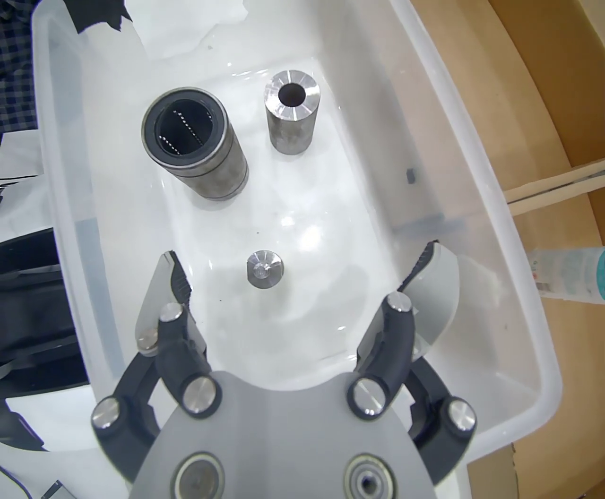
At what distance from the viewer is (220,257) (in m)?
0.187

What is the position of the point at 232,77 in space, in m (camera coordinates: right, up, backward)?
(-0.057, 0.142, -0.197)

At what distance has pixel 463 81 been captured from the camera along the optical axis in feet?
0.667

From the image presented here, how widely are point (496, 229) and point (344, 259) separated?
10.9cm

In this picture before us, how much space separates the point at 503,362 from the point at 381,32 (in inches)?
7.51

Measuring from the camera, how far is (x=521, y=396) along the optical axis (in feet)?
0.318

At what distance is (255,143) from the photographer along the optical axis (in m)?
0.196

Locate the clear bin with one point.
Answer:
(476, 156)

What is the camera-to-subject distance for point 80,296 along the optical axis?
9.2cm

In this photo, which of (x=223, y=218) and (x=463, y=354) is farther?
(x=223, y=218)

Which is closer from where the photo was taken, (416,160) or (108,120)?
(416,160)

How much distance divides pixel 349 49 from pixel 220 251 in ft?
0.591

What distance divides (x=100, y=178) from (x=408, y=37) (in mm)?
186

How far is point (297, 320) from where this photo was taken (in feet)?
0.607

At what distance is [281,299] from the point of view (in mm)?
186

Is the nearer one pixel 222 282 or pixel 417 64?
pixel 417 64

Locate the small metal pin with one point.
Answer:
[265,270]

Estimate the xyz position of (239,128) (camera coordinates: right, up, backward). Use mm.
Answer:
(-50, 95, -196)

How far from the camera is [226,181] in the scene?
0.157 metres
